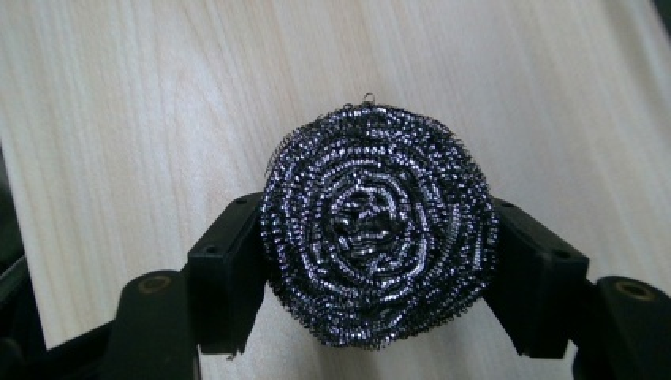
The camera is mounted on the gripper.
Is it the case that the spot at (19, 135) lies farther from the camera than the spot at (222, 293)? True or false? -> True
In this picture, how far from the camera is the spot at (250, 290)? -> 76 mm
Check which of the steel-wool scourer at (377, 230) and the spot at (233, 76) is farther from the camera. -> The spot at (233, 76)
